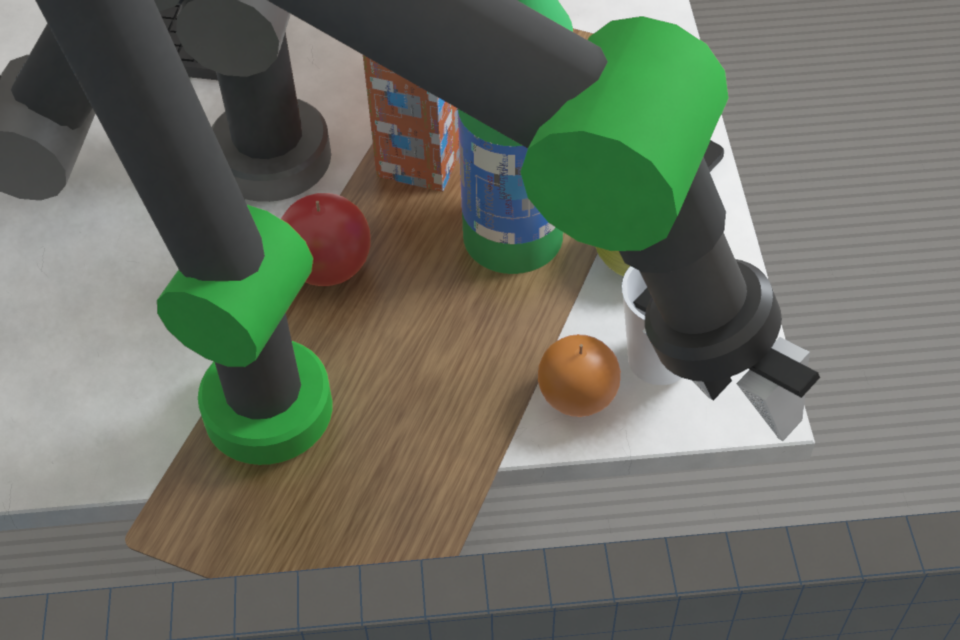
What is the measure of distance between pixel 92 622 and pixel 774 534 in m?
0.209

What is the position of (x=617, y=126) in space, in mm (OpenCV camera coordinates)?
(62, -87, 603)

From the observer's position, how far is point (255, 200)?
120.4 centimetres

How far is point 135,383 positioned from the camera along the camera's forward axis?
3.579ft

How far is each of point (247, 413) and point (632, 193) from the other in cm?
48.6

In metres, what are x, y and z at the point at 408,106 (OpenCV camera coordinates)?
(-0.061, -0.181, 1.135)

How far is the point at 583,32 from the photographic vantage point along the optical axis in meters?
1.336

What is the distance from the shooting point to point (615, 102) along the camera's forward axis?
613 mm

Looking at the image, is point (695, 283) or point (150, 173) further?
point (150, 173)

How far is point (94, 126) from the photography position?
1271 mm

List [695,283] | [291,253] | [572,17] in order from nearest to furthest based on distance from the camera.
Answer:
[695,283]
[291,253]
[572,17]

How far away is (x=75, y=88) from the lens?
1086 millimetres

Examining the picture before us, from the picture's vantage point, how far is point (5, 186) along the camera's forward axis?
113.1cm

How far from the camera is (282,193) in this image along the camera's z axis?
1198mm

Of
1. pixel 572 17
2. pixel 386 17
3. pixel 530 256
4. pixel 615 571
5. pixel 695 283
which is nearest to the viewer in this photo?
pixel 615 571

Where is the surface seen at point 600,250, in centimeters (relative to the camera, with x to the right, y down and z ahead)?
(10.1, -5.8, 111.9)

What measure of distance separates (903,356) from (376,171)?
0.981 metres

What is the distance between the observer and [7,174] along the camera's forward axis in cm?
111.8

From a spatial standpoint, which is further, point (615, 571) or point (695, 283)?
point (695, 283)

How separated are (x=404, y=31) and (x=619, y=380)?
47.3 centimetres

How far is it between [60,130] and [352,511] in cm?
40.1

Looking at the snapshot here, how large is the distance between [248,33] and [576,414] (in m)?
0.396

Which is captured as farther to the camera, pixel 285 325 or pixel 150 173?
pixel 285 325
